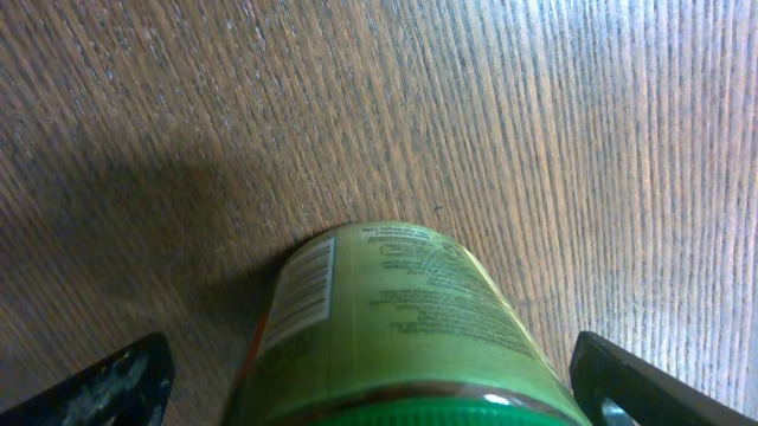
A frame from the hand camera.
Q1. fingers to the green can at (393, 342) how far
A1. 0.044 meters from the fingertips.

